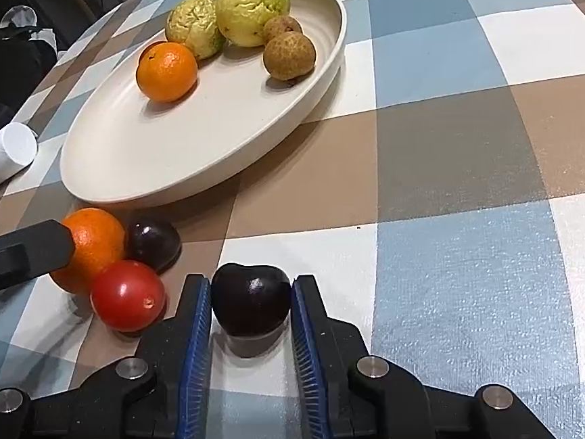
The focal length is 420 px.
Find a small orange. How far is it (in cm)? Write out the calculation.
Location: (167, 73)
Edge pixels: (136, 72), (197, 72)
Size in the image = 197 - 136 = 61 px
Real size ≈ 4.0 cm
Depth = focal length * real size / size in the image = 420 * 4.0 / 61 = 27.5 cm
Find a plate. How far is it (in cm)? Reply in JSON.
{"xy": [133, 149], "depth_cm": 26.1}
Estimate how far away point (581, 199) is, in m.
0.113
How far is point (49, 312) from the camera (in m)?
0.203
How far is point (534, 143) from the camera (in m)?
0.135
